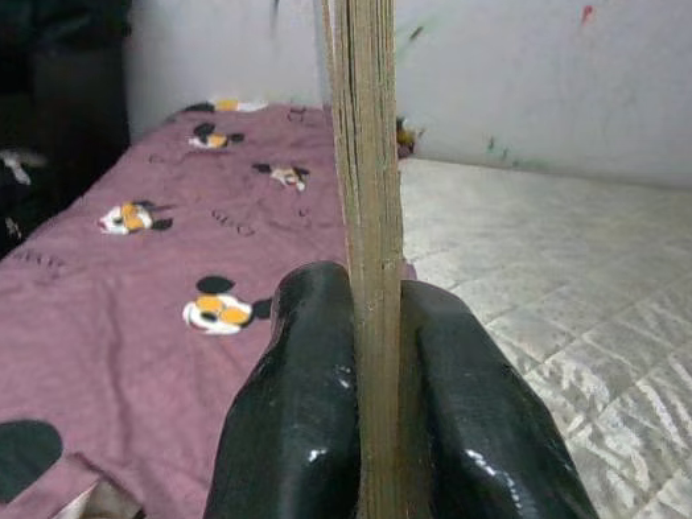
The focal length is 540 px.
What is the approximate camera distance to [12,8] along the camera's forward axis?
966mm

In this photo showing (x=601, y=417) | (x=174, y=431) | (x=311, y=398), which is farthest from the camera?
(x=601, y=417)

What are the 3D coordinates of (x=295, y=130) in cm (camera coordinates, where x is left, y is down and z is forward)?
(12.3, -31.7, 130.9)

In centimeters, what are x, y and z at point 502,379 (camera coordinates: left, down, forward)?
(-1.9, 1.5, 6.6)

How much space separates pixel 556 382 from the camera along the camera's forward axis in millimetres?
692

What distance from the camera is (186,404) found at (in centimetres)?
57.5

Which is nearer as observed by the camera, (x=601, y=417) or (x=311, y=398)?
(x=311, y=398)

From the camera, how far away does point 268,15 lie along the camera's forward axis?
130.1 cm

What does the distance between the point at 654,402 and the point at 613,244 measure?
1.526ft

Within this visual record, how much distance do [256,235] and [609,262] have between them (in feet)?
2.133

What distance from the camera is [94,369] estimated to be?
61.2 centimetres

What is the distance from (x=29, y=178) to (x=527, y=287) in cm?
106.4

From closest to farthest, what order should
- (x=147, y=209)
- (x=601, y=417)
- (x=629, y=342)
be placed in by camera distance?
(x=601, y=417) → (x=629, y=342) → (x=147, y=209)

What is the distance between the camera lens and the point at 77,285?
75.8 centimetres

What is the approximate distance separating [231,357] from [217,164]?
23.72 inches

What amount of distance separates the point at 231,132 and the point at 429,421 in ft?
4.200

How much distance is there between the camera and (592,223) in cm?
115.3

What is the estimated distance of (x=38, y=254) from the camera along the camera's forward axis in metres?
0.829

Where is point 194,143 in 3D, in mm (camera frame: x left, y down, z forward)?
(346, -266, 1220)

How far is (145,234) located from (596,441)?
28.75 inches

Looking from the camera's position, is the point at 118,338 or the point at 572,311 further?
the point at 572,311

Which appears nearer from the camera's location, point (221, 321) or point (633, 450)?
point (633, 450)

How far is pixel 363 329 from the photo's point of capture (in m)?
0.083
